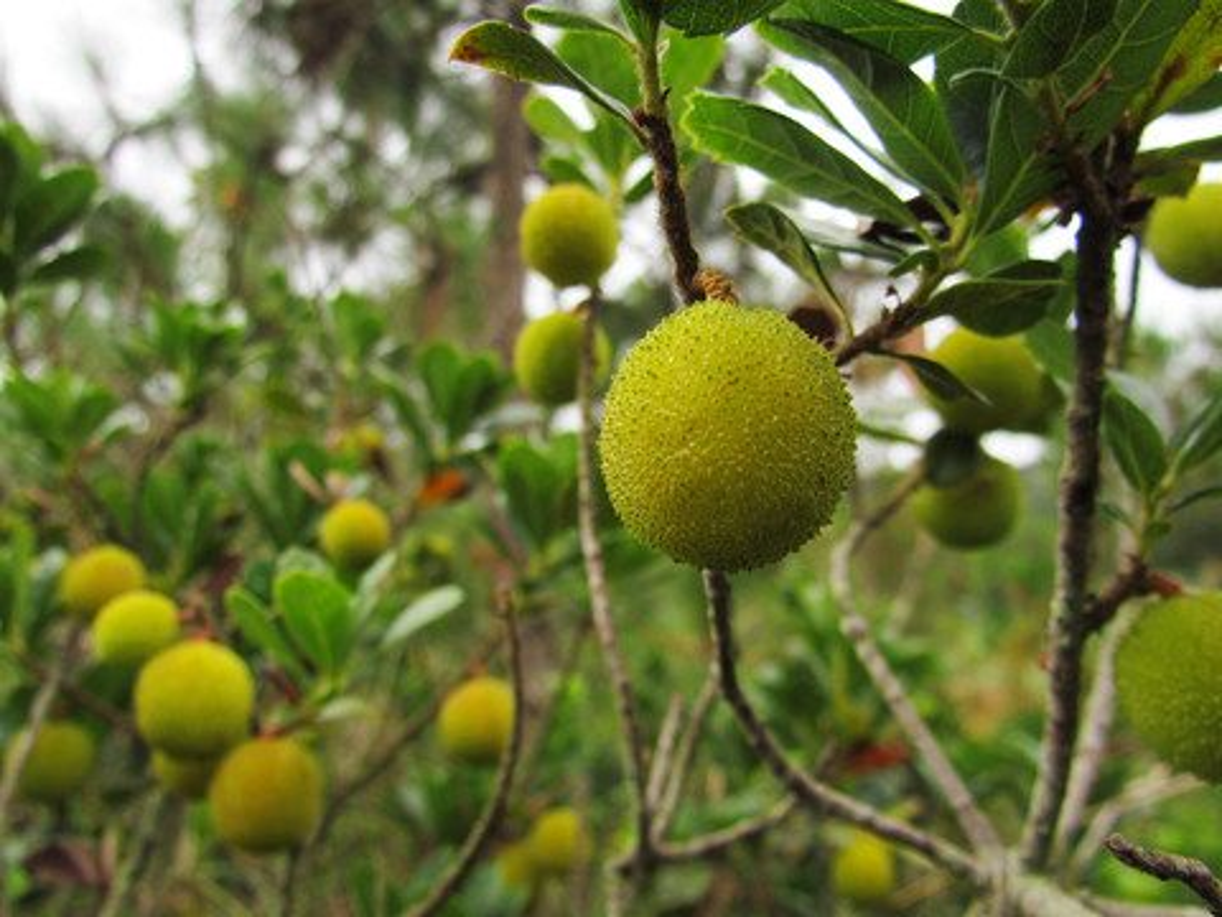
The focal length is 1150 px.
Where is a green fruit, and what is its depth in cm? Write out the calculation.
Position in the image: (726, 436)
Endpoints: (714, 569), (739, 306)
Apparent span = √((739 - 714)² + (569 - 306)²) = 264 px
True span ≈ 2.0 cm
Distance from the camera = focal length × true span / apparent span = 1150 × 2.0 / 264 = 8.7 cm
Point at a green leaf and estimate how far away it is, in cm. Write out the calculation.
Position in the image: (790, 156)
Endpoints: (691, 108), (915, 220)
Apparent span = √((915 - 691)² + (220 - 108)²) = 250 px
True span ≈ 2.2 cm
Distance from the camera = focal length × true span / apparent span = 1150 × 2.2 / 250 = 10.1 cm
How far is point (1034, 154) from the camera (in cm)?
9.4
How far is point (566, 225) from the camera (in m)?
0.12
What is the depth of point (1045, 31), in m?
0.09
